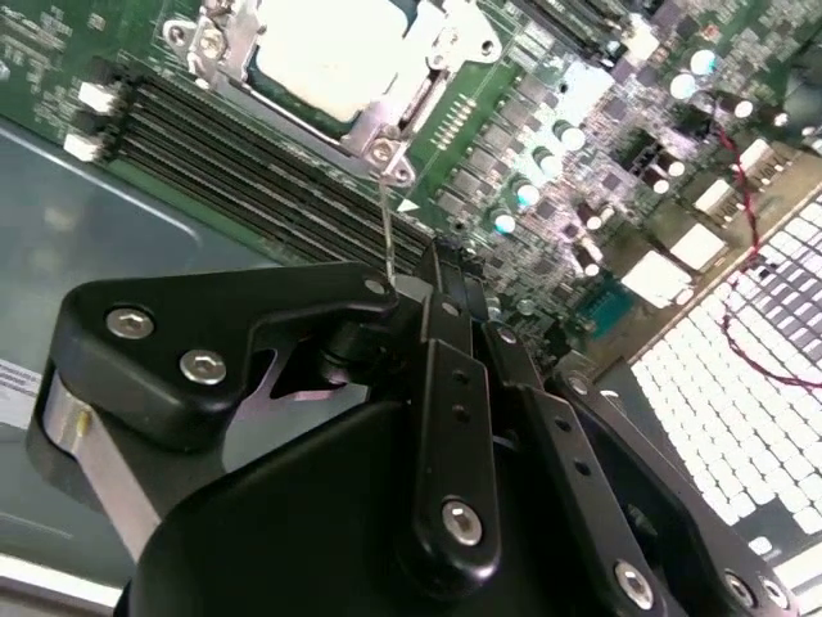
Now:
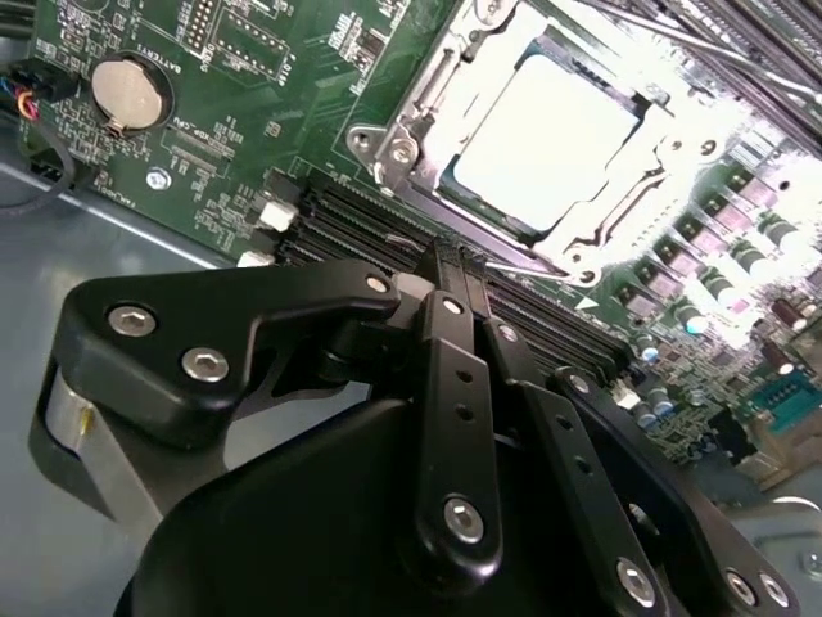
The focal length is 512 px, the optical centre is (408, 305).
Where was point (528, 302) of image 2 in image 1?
[354, 203]
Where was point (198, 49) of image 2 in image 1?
out of view
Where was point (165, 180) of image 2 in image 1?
[2, 71]
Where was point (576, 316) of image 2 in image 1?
[401, 220]
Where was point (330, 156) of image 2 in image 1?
[152, 50]
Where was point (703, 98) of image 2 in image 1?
[472, 0]
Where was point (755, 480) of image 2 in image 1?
hidden
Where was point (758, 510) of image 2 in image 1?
hidden
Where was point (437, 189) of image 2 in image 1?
[247, 81]
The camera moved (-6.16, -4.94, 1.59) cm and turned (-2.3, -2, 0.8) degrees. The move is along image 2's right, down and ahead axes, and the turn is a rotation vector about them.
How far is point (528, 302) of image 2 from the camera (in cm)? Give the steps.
In image 1: (354, 203)
Lens distortion: small
Corrected for the turn = (354, 203) rotated by (2.3, 2, -0.8) degrees = (370, 182)
Shift in x = 370 - 528 = -158 px
Pixels from centre = 370 - 408 = -38 px
Depth = (focal length * move right - pixels from centre * move ahead) / shift = (512 * (-6.16) - (-38) * 1.59) / (-158) = (-3153.92 - (-60.42)) / (-158) = -3093.5 / (-158) = 19.6 cm
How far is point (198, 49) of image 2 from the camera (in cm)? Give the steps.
In image 1: out of view, so can't triangulate
Depth ≈ 14.7 cm
